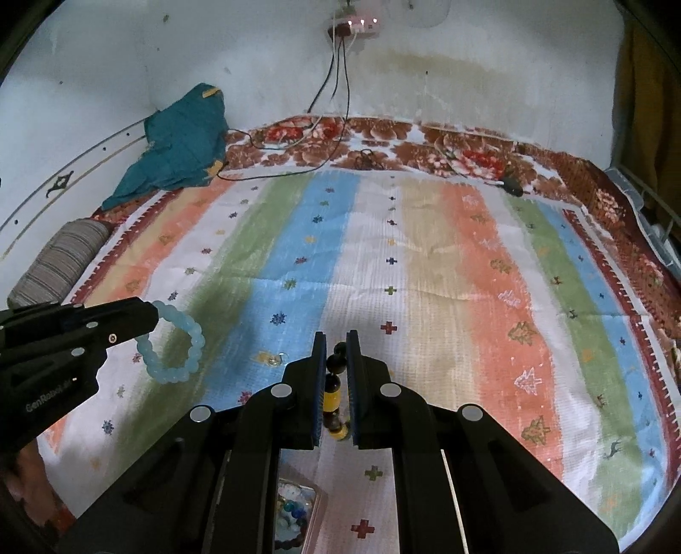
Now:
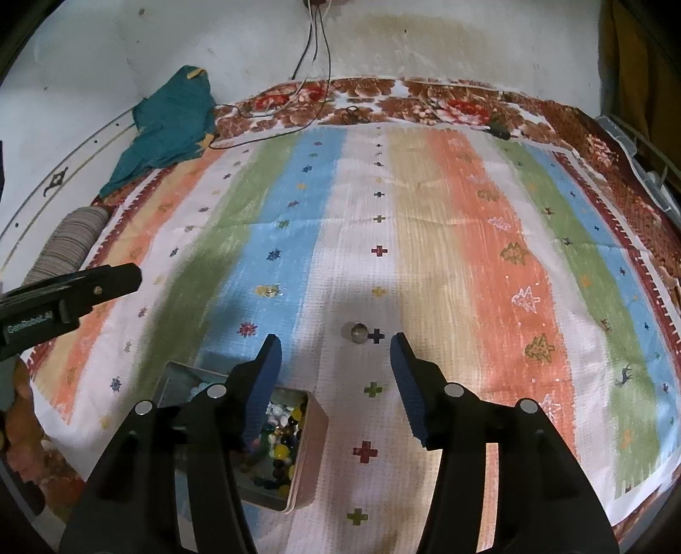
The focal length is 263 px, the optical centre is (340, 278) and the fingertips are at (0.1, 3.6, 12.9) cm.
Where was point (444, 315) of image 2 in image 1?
[448, 400]
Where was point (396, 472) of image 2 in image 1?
[389, 546]
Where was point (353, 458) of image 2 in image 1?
[351, 534]
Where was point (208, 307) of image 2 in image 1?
[206, 369]
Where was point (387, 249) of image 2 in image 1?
[396, 327]
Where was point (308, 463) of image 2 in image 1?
[311, 544]
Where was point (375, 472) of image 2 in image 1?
[371, 547]
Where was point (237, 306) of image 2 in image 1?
[237, 372]
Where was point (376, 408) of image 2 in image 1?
[375, 491]
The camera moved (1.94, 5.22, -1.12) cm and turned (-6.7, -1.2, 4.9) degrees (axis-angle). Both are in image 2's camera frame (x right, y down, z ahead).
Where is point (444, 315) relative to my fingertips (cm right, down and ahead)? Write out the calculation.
In image 1: (448, 400)
Lens distortion: too large to triangulate
Depth ≈ 26.2 cm
Right of the camera ≈ 11.1 cm
Down from the camera ≈ 3.9 cm
From the fingertips = (right, down, depth) - fingertips = (11.1, 3.9, 26.2) - (0.1, 3.6, 12.9) = (11.0, 0.3, 13.3) cm
Is that point where the fingertips would close? no
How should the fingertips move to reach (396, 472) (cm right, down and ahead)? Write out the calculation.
In image 1: (389, 546)
Lens distortion: too large to triangulate
Depth ≈ 17.0 cm
Right of the camera ≈ 4.7 cm
Down from the camera ≈ 16.0 cm
From the fingertips = (right, down, depth) - fingertips = (4.7, 16.0, 17.0) - (0.1, 3.6, 12.9) = (4.6, 12.4, 4.1) cm
Is that point where the fingertips would close? no
